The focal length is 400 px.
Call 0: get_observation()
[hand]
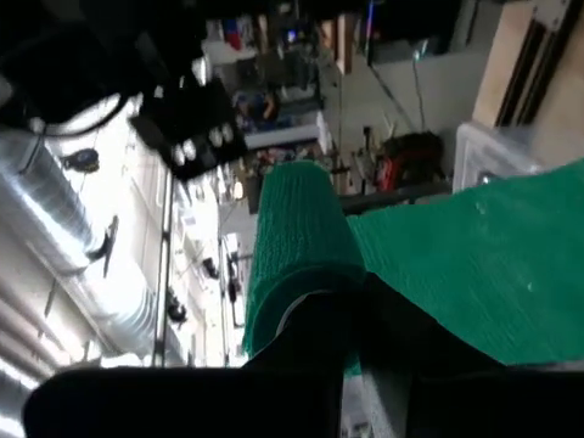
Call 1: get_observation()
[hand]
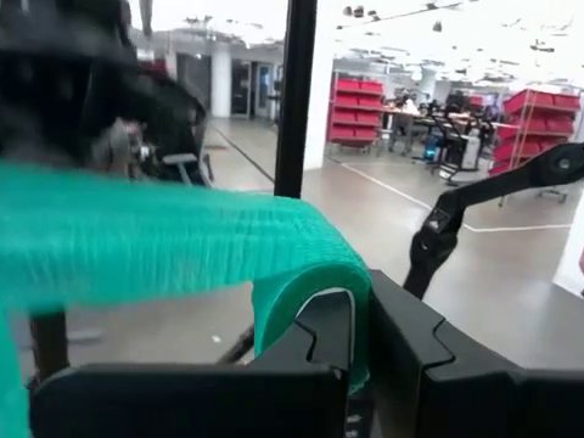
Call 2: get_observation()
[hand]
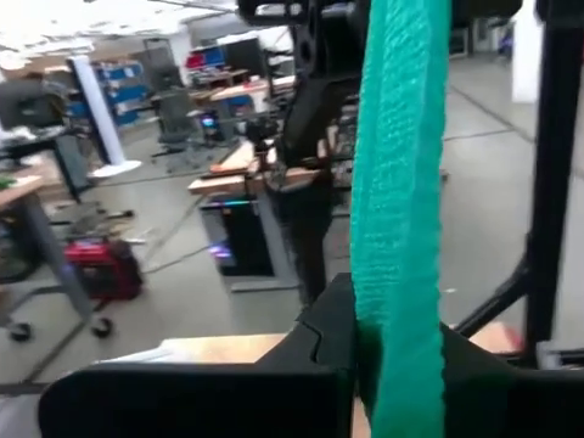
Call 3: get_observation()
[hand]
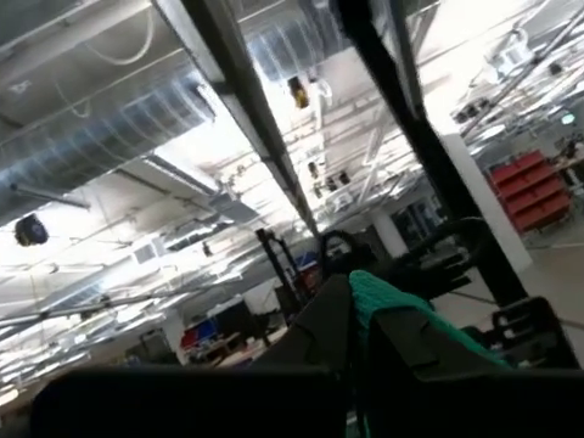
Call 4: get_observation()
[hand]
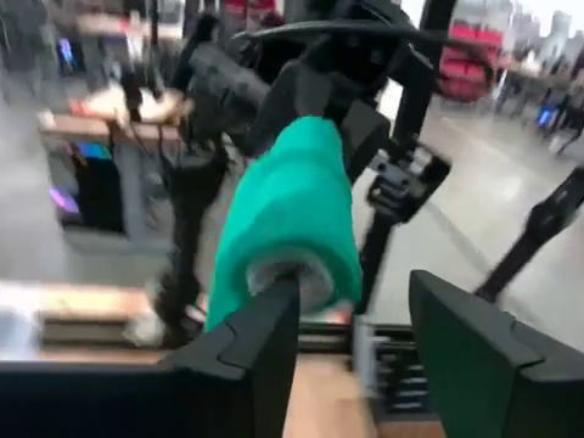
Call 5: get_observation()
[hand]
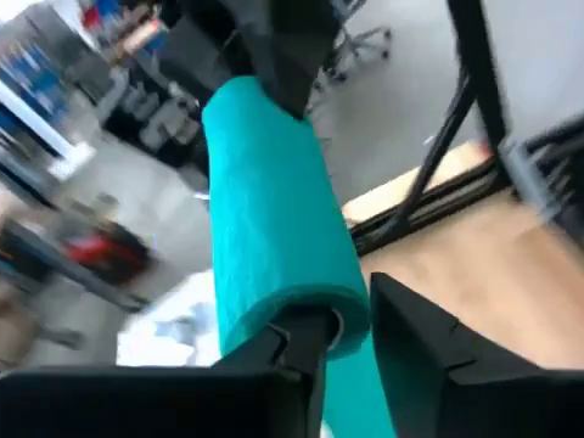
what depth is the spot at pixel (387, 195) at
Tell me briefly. Approximately 2.7 feet.
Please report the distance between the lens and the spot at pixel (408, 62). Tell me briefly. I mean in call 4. 0.9 feet.
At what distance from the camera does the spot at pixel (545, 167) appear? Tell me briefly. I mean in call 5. Roughly 2.2 feet.
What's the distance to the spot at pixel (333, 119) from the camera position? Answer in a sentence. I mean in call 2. The camera is 1.3 feet from the spot at pixel (333, 119).
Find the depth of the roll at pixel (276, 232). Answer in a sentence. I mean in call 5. Its depth is about 0.3 feet.
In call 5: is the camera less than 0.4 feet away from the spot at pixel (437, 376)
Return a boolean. True
